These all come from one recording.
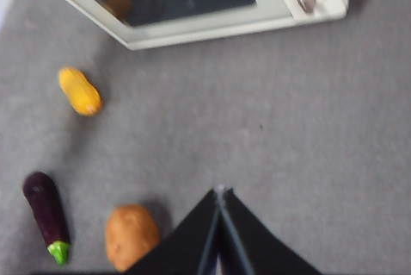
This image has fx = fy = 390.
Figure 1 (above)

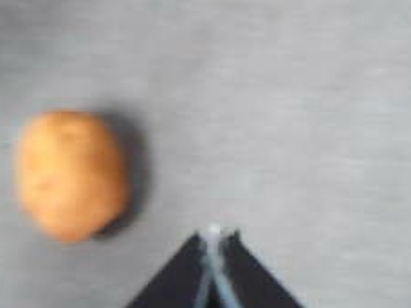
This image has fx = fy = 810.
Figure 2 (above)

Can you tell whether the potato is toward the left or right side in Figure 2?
Left.
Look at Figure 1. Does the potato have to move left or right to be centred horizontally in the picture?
Right.
